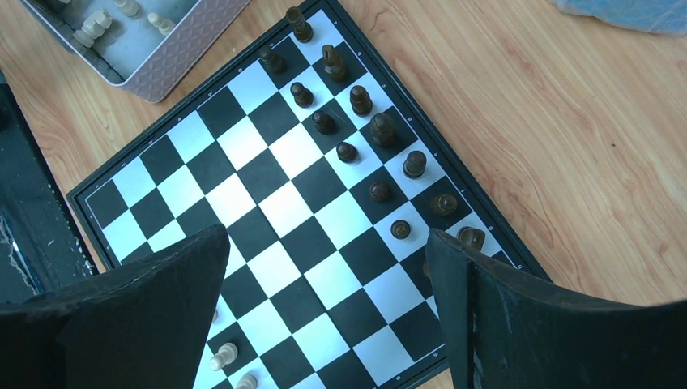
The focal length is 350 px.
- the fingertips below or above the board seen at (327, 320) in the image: above
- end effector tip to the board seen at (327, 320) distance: 16 cm
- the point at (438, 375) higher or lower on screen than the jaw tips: lower
